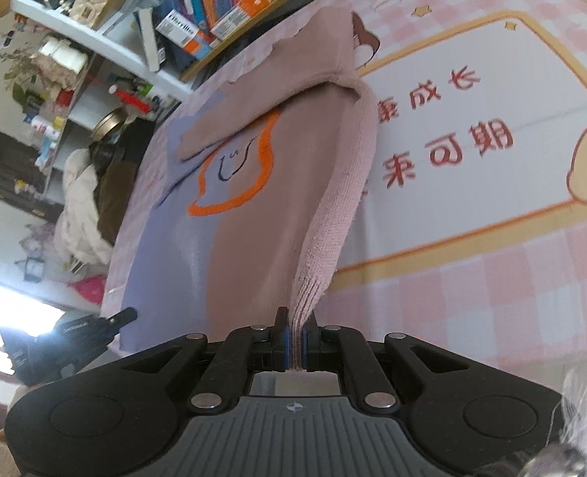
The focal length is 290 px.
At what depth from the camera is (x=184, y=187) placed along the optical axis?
0.389m

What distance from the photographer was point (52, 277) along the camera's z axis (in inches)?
76.94

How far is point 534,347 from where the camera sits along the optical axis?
0.105m

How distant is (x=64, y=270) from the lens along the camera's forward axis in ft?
6.791

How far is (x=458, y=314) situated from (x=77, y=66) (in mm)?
882

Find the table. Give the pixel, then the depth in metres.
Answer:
(500, 265), 0.132 metres

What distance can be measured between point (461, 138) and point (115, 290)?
62.6cm

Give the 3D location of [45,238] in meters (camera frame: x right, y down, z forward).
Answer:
(-2.212, -0.016, 1.954)

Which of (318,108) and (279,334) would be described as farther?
(318,108)

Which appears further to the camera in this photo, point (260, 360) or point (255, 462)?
point (260, 360)

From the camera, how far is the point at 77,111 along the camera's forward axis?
766mm

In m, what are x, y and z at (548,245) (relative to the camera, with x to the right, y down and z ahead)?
(0.137, 0.003, 0.115)

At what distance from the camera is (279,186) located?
23.2 centimetres

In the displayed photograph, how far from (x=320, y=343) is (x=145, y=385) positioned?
60 millimetres

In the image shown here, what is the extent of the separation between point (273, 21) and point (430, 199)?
0.725m

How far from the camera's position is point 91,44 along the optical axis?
1.519ft

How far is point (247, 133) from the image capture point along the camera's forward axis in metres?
0.326

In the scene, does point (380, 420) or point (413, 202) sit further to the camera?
point (413, 202)
